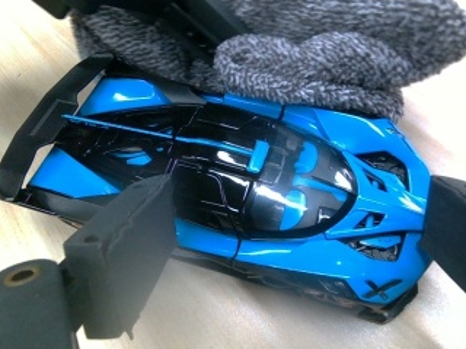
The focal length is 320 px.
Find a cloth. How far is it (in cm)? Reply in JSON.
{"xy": [331, 54], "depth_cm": 10.4}
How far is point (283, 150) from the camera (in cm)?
10.1
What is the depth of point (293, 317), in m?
0.106
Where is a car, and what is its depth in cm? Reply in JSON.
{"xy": [300, 178], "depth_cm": 9.8}
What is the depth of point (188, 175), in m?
0.096
